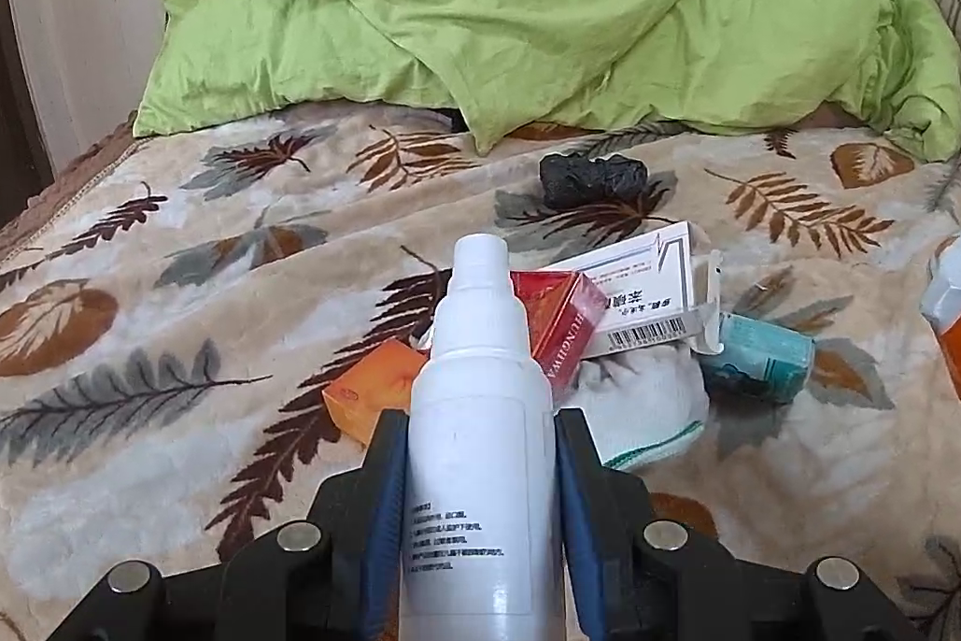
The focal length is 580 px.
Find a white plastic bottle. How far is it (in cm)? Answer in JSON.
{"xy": [480, 478], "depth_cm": 9.5}
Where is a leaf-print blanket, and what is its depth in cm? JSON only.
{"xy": [111, 364], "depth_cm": 27.5}
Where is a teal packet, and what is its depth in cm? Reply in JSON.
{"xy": [761, 352], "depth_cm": 23.1}
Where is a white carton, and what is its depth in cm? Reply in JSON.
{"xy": [649, 292], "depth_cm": 23.5}
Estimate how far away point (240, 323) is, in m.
0.312
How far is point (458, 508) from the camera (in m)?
0.092
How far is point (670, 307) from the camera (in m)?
0.223
